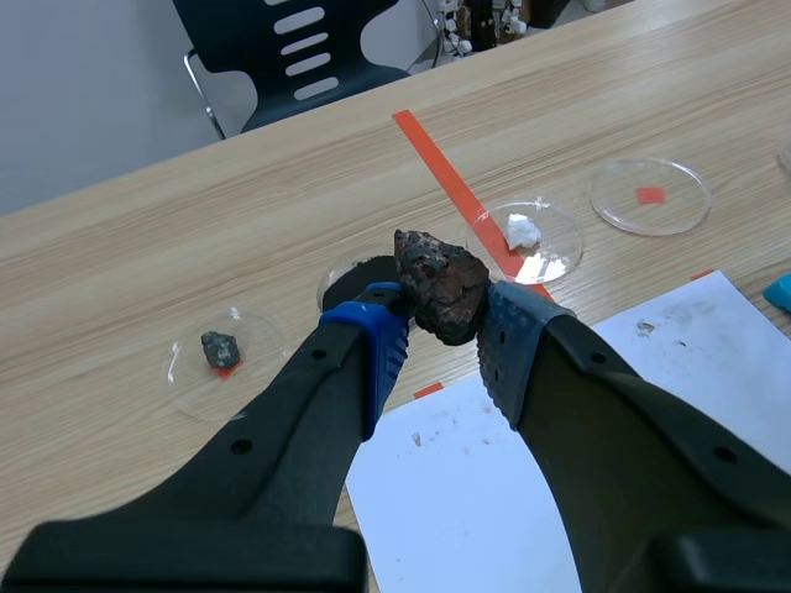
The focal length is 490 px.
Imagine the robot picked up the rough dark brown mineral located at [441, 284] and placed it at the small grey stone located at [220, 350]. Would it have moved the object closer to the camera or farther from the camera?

farther

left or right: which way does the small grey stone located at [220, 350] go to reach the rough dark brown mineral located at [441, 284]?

right

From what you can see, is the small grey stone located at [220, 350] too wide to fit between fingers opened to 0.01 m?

yes

